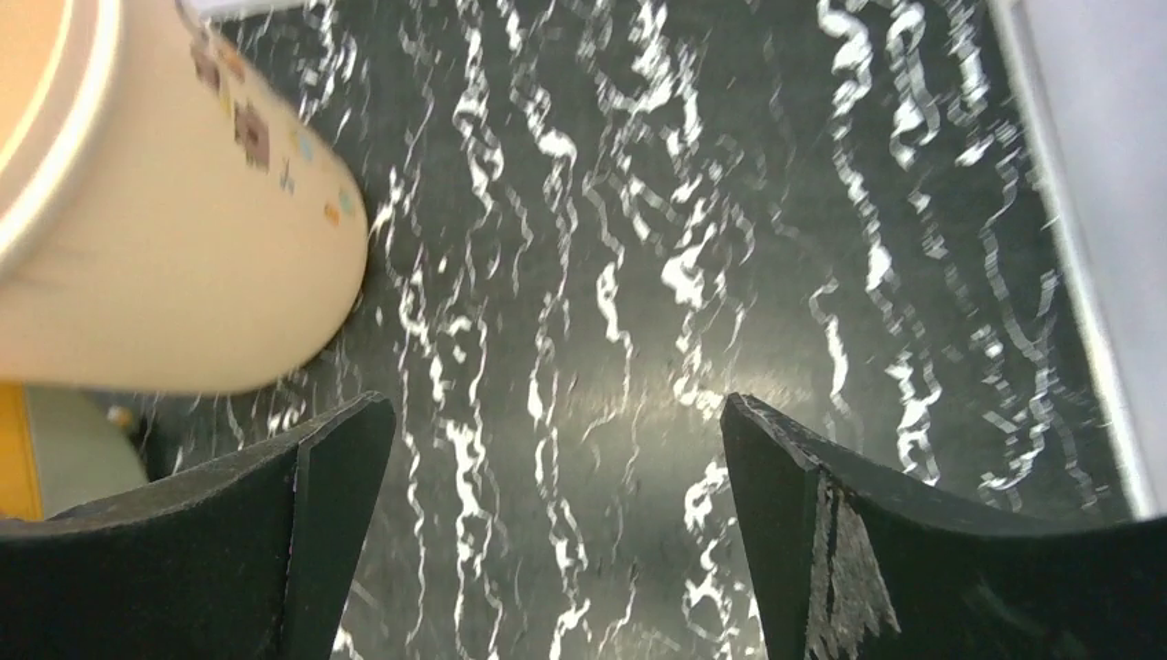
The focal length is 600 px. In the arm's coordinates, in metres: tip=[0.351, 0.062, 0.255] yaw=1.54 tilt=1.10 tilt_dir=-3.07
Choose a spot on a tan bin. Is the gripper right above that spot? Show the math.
Tan bin: pixel (183, 223)
Going straight down, the gripper lands at: (641, 445)
Gap right in the image ≈ -0.187 m
Gap up in the image ≈ 0.093 m
Image right, in the arm's axes = (cos(yaw), sin(yaw)) = (cos(1.54), sin(1.54)) = (0.031, 1.000)
Image up, in the arm's axes = (-sin(yaw), cos(yaw)) = (-1.000, 0.031)
Move = gap right · image right + gap up · image up = -0.187 · (0.031, 1.000) + 0.093 · (-1.000, 0.031) = (-0.099, -0.184) m
Target = tip + move = (0.351, 0.062) + (-0.099, -0.184) = (0.252, -0.122) m
Distance to move = √((-0.099)² + (-0.184)²) = 0.209 m
Lined up (within 0.02 m)? 0.209 ≥ 0.02, so no
